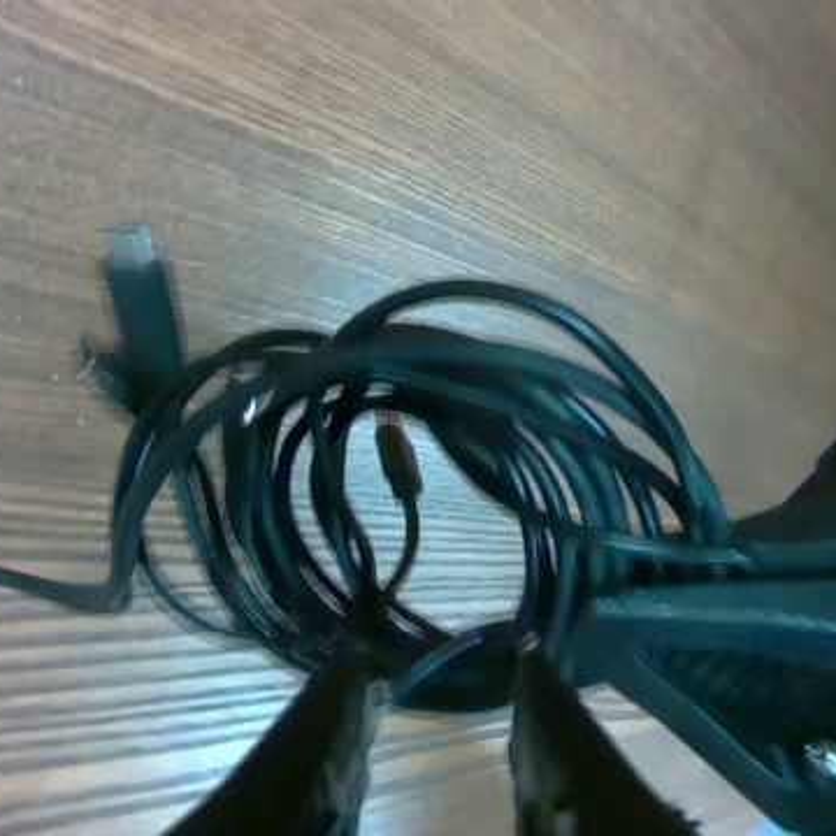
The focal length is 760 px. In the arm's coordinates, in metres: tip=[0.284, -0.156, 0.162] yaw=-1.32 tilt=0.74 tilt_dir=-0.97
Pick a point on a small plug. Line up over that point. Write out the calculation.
Small plug: pixel (135, 270)
Going straight down, the gripper lands at: (66, 428)
Offset right in the image ≈ 0.023 m
Offset up in the image ≈ 0.047 m
Image right, in the arm's axes = (cos(yaw), sin(yaw)) = (cos(-1.32), sin(-1.32)) = (0.248, -0.969)
Image up, in the arm's axes = (-sin(yaw), cos(yaw)) = (0.969, 0.248)
Move = offset right × image right + offset up × image up = 0.023 × (0.248, -0.969) + 0.047 × (0.969, 0.248) = (0.051, -0.011) m
New position = tip + move = (0.284, -0.156) + (0.051, -0.011) = (0.335, -0.167) m
Length of the move = √(0.051² + (-0.011)²) = 0.052 m
Lined up already (within 0.02 m)? 0.052 ≥ 0.02, so no
